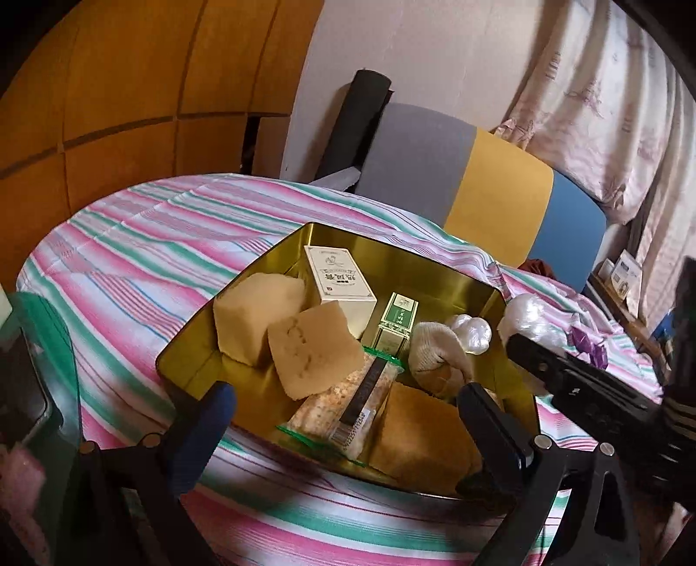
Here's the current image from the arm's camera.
Depth to the point at (544, 392), please. about 13 cm
I need to know: is the point at (301, 306) over 15 cm from the camera? Yes or no? yes
how much further is the point at (367, 152) than the point at (435, 328) from the cam about 70 cm
Looking at this photo, what's the depth of the point at (423, 134)? about 85 cm
Can you tell how far the point at (314, 148) is from the camera? about 122 cm
